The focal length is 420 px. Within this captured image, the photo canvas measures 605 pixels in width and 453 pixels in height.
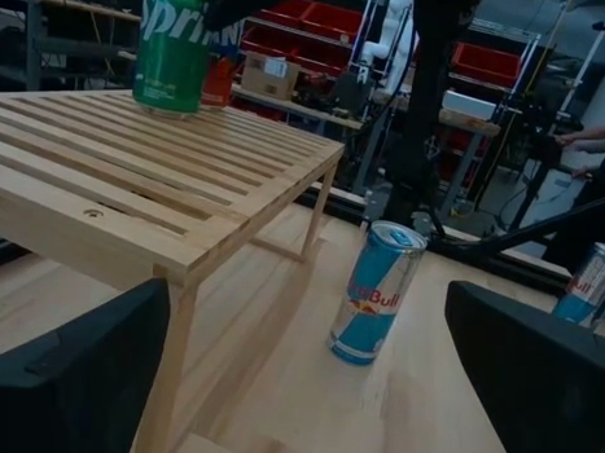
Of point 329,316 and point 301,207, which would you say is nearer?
point 329,316

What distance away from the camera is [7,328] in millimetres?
328

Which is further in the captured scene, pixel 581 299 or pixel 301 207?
pixel 301 207

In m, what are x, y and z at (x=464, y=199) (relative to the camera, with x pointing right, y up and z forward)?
(1.432, 0.236, 3.803)

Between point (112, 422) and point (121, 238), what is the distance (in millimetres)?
118

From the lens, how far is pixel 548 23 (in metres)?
4.252

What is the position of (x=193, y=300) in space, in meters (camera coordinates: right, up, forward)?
(-0.051, -0.035, 0.192)

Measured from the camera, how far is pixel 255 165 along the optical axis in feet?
1.114

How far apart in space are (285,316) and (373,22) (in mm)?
3787

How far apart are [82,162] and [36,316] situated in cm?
18.7

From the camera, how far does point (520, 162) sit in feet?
12.239

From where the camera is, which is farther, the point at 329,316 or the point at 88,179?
the point at 329,316

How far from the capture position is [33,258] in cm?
42.0

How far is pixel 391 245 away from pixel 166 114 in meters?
0.244

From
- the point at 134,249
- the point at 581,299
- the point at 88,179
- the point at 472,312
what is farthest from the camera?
the point at 581,299

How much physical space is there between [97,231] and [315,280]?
39.0 cm

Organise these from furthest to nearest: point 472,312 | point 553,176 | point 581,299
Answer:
point 553,176 → point 581,299 → point 472,312

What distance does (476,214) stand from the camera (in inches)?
155.48

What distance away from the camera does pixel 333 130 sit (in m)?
3.087

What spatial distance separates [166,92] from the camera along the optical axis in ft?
1.270

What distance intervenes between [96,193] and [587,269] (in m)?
0.607

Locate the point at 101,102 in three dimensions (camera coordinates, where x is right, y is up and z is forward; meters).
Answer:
(-0.191, 0.118, 0.388)

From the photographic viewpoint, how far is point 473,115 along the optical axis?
9.333 feet
